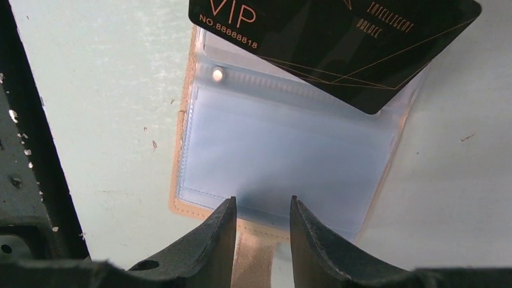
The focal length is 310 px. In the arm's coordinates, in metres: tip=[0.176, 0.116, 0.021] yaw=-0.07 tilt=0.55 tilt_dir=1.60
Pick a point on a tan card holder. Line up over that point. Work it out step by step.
Tan card holder: at (280, 148)
Going straight down, the gripper lands at: (263, 198)
Error right in the image ≈ 0.008 m
Error up in the image ≈ 0.027 m
Image right, in the arm's axes = (cos(yaw), sin(yaw)) = (cos(-0.07), sin(-0.07)) = (0.998, -0.070)
Image up, in the arm's axes = (-sin(yaw), cos(yaw)) = (0.070, 0.998)
Move = error right · image right + error up · image up = 0.008 · (0.998, -0.070) + 0.027 · (0.070, 0.998) = (0.010, 0.026) m
Goal = tip + move = (0.176, 0.116) + (0.010, 0.026) = (0.186, 0.142) m
Distance to move = √(0.010² + 0.026²) = 0.028 m
Lined up before the move (within 0.02 m)? 0.028 ≥ 0.02, so no
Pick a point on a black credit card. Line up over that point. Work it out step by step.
Black credit card: at (331, 35)
Going straight down, the gripper lands at: (263, 198)
Error right in the image ≈ 0.025 m
Error up in the image ≈ 0.075 m
Image right, in the arm's axes = (cos(yaw), sin(yaw)) = (cos(-0.07), sin(-0.07)) = (0.998, -0.070)
Image up, in the arm's axes = (-sin(yaw), cos(yaw)) = (0.070, 0.998)
Move = error right · image right + error up · image up = 0.025 · (0.998, -0.070) + 0.075 · (0.070, 0.998) = (0.030, 0.073) m
Goal = tip + move = (0.176, 0.116) + (0.030, 0.073) = (0.206, 0.189) m
Distance to move = √(0.030² + 0.073²) = 0.079 m
Lined up before the move (within 0.02 m)? 0.079 ≥ 0.02, so no
